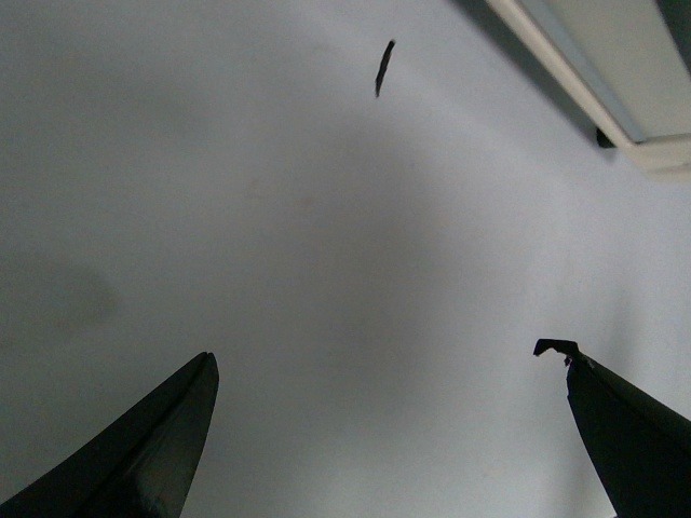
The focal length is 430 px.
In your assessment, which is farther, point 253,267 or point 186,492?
point 253,267

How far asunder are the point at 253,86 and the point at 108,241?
58mm

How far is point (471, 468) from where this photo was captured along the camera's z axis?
208mm

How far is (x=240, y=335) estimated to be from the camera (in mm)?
126

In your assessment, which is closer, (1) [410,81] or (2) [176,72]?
(2) [176,72]

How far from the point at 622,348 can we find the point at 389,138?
290mm

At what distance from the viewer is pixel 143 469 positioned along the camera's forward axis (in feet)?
0.234

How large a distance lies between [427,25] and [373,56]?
0.033 meters

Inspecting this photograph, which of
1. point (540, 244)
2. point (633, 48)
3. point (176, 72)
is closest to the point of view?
point (176, 72)

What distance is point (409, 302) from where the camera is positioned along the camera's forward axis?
0.565 feet

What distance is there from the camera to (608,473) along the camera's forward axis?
86mm

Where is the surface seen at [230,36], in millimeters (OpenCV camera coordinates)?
(-32, -63, 118)

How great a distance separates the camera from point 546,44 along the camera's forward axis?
0.524 feet

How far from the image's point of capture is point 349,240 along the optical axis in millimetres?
150

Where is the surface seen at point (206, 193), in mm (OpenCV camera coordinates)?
(-38, -20, 118)

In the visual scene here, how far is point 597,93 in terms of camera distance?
18.9cm

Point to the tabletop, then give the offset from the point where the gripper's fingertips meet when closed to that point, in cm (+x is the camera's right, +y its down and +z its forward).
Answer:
[383,66], offset (0.5, -9.2, 5.1)

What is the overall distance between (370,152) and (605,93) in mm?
117
